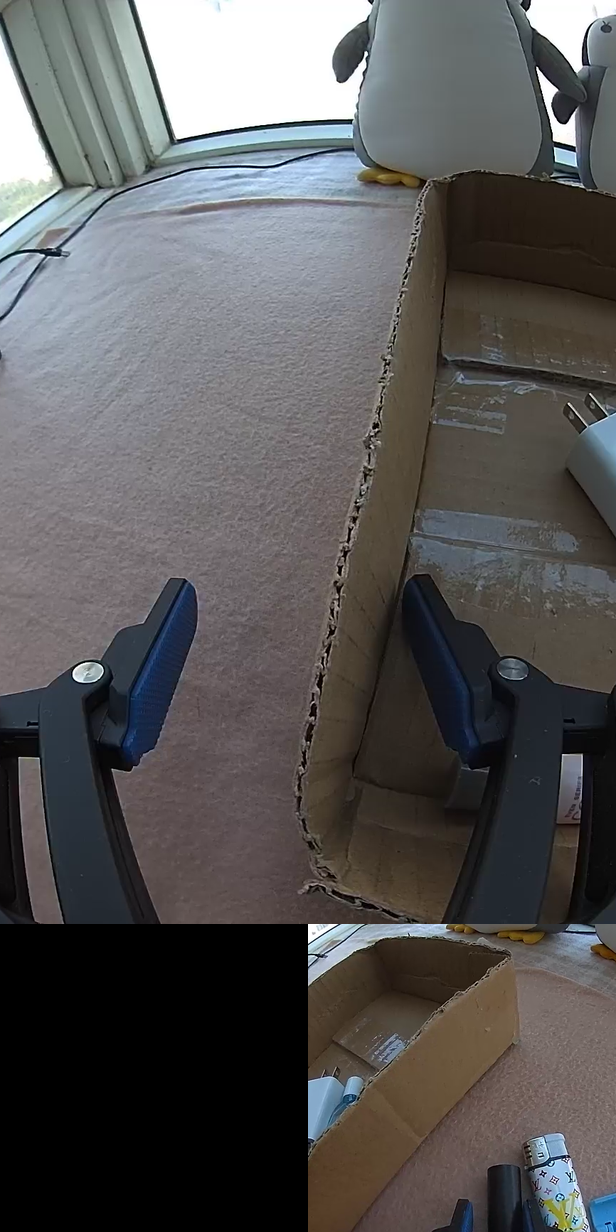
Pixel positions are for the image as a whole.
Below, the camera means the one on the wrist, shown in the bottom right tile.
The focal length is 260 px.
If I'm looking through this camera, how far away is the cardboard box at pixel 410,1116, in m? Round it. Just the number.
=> 0.12
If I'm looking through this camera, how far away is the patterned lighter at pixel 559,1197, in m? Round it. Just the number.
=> 0.10
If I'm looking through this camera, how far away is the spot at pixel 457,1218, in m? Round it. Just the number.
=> 0.09
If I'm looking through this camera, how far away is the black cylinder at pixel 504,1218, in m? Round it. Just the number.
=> 0.10
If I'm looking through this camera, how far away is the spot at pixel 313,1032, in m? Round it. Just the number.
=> 0.22
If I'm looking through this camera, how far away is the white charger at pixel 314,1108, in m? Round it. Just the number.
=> 0.15
